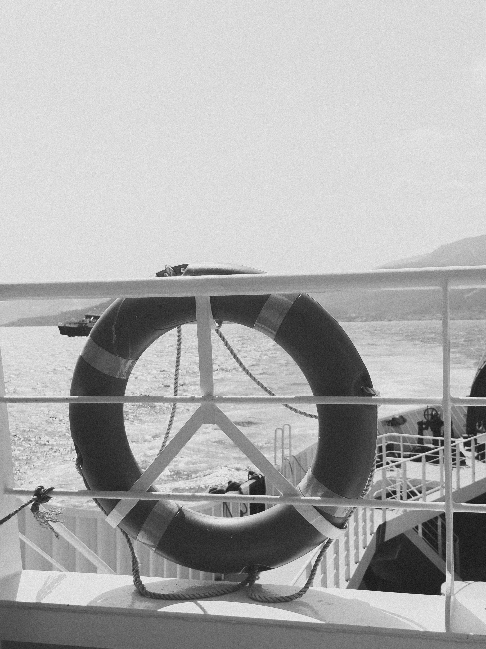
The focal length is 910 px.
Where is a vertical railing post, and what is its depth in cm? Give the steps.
Position in the image: (447, 446)
Edge pixels: (444, 282), (450, 630)
Apparent span = √((450 - 444)² + (630 - 282)²) = 348 px
True span ≈ 83.0 cm
Depth = focal length × true span / apparent span = 910 × 83.0 / 348 = 217.0 cm
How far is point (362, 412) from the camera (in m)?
2.44
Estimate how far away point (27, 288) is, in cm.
232.6
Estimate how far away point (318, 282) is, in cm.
217.6
